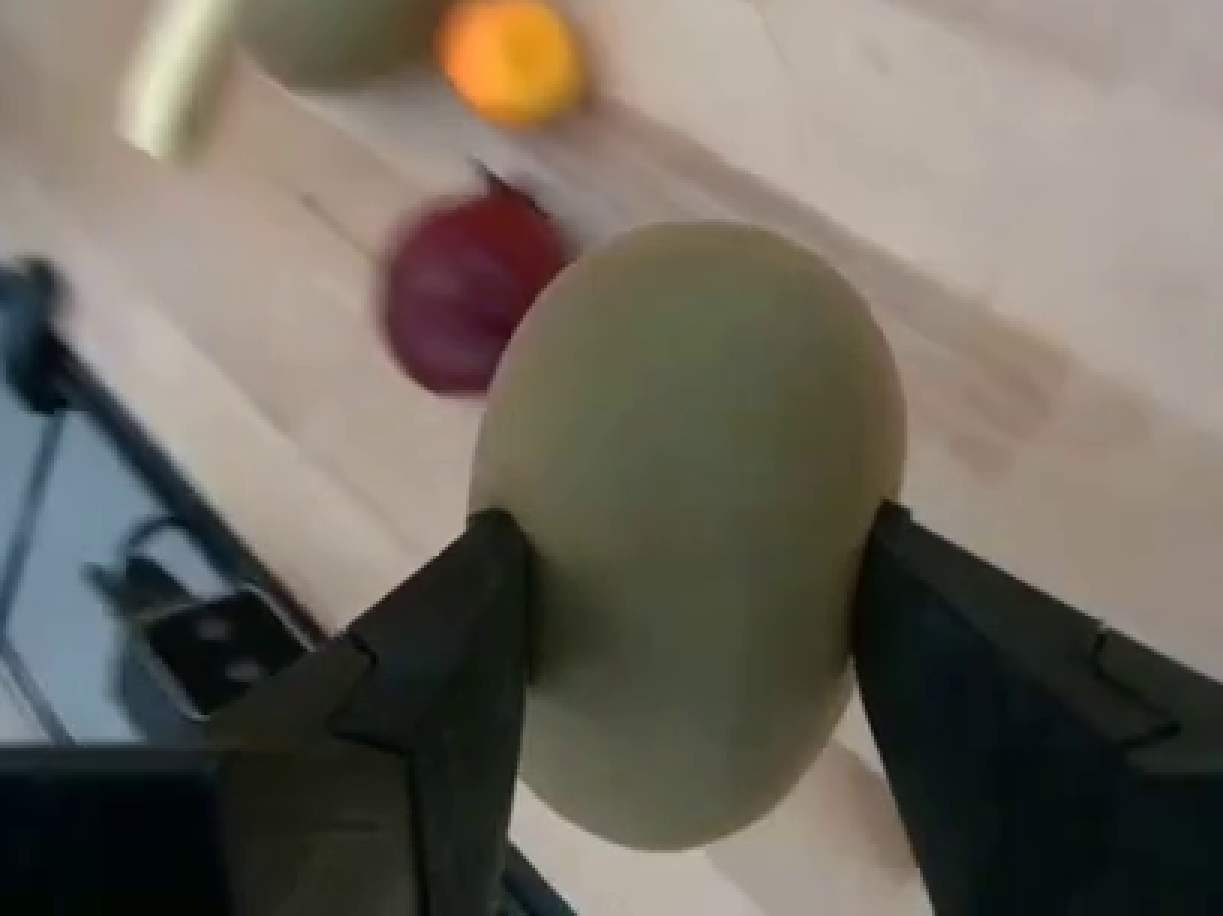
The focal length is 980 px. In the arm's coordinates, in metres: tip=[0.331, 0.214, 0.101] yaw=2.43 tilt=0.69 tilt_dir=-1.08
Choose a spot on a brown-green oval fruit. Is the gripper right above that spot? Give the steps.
Brown-green oval fruit: pixel (689, 524)
Where the gripper would land: (681, 544)
Gap right in the image: about 0.008 m
Gap up in the image: about 0.007 m
Image right, in the arm's axes = (cos(yaw), sin(yaw)) = (cos(2.43), sin(2.43)) = (-0.757, 0.653)
Image up, in the arm's axes = (-sin(yaw), cos(yaw)) = (-0.653, -0.757)
Move = gap right * image right + gap up * image up = 0.008 * (-0.757, 0.653) + 0.007 * (-0.653, -0.757) = (-0.011, 0.000) m
New position = tip + move = (0.331, 0.214) + (-0.011, 0.000) = (0.320, 0.214) m
Distance to move = sqrt((-0.011)^2 + 0.000^2) = 0.011 m
Lined up (within 0.02 m)? 0.011 < 0.02, so yes
